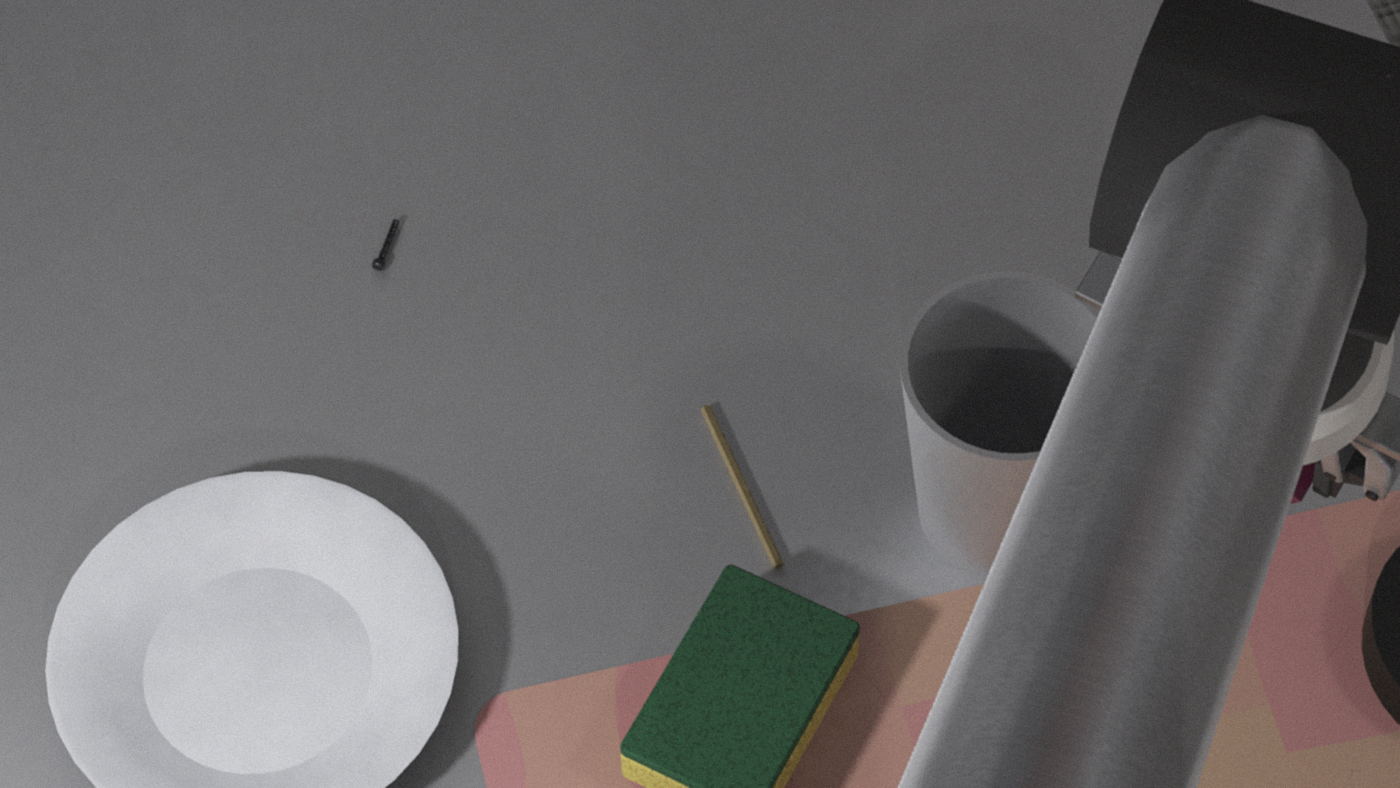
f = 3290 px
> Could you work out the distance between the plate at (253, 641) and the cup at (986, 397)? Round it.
About 1 ft.
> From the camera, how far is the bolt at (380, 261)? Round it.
Maybe 5 ft.
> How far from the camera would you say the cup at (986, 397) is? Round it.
I'd say 4 ft.
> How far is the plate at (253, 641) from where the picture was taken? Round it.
Estimated at 4 ft.
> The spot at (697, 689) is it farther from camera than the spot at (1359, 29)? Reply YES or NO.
NO
